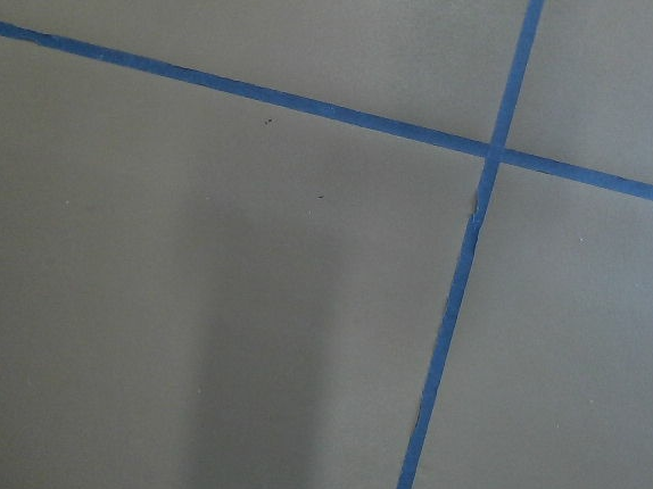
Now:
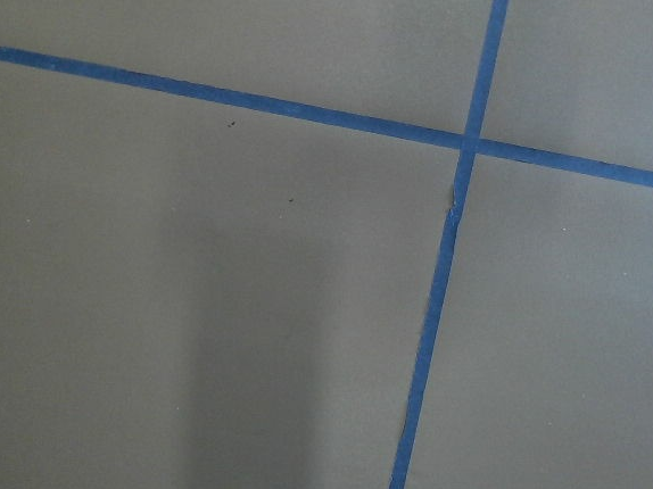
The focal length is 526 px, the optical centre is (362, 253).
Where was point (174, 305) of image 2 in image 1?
[202, 291]
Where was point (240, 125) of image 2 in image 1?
[277, 123]
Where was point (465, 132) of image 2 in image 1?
[491, 141]
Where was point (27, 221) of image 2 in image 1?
[67, 202]
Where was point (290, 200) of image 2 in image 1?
[320, 197]
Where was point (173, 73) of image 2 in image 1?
[216, 70]
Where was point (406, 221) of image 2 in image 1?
[430, 223]
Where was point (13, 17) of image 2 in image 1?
[67, 8]
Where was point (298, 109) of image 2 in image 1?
[333, 111]
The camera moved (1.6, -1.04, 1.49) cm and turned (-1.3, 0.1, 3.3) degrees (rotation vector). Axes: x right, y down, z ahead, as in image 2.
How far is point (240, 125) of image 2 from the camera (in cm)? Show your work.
Same point in image 1: (277, 123)
Lens distortion: small
With the camera's turn undone = (277, 123) rotated by (1.3, -0.1, -3.3) degrees = (268, 115)
Disparity in x = 268 - 240 = 28 px
Pixels from centre = 268 - 362 = -94 px
Depth = (focal length × move right - pixels from centre × move ahead) / disparity = (526 × 1.6 - (-94) × 1.49) / 28 = (841.6 - (-140.06)) / 28 = 981.66 / 28 = 35.1 cm
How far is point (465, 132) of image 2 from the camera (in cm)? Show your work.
Same point in image 1: (491, 141)
Lens distortion: small
With the camera's turn undone = (491, 141) rotated by (1.3, -0.1, -3.3) degrees = (484, 121)
Disparity in x = 484 - 465 = 19 px
Pixels from centre = 484 - 362 = 122 px
Depth = (focal length × move right - pixels from centre × move ahead) / disparity = (526 × 1.6 - 122 × 1.49) / 19 = (841.6 - 181.78) / 19 = 659.82 / 19 = 34.7 cm
